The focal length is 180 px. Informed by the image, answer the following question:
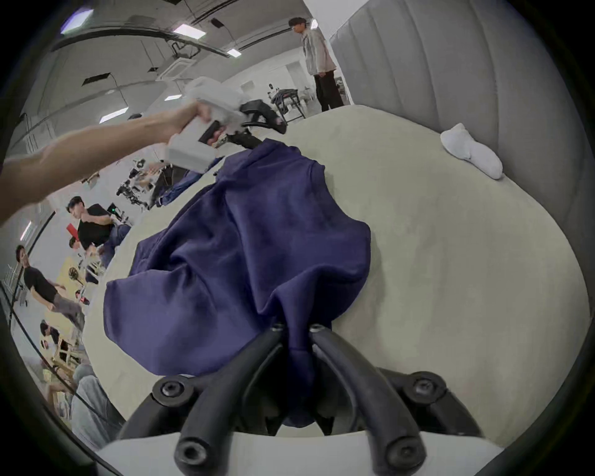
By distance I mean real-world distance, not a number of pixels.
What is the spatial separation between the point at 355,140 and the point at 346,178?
163mm

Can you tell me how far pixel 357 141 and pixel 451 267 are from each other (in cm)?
32.5

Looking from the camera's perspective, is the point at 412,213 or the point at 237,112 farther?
the point at 237,112

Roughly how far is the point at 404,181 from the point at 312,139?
1.065 feet

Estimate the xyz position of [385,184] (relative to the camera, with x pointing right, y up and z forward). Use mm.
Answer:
(117, 72, 209)

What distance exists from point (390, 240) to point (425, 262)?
0.041m

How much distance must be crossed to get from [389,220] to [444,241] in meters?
0.063

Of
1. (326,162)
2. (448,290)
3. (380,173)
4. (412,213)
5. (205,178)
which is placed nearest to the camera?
(448,290)

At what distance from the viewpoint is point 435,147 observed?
0.225 metres

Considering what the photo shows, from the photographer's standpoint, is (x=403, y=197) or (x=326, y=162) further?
(x=326, y=162)

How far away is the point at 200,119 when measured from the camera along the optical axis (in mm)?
255

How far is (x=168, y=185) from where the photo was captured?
1.070 meters

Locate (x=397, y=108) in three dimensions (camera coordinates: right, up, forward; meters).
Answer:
(0.293, 0.381, 0.370)

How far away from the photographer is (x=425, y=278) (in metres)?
0.121

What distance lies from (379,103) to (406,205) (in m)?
0.540

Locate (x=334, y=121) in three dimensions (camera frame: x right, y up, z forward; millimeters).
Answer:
(129, 410, 520)

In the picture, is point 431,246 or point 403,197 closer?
point 431,246

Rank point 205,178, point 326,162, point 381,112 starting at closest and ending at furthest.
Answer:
point 326,162, point 381,112, point 205,178

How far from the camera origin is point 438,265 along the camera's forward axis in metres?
0.120

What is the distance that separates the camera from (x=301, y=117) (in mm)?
2438

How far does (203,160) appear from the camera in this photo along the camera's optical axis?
25.1 centimetres

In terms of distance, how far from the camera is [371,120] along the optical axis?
410 millimetres

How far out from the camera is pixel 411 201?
0.571ft
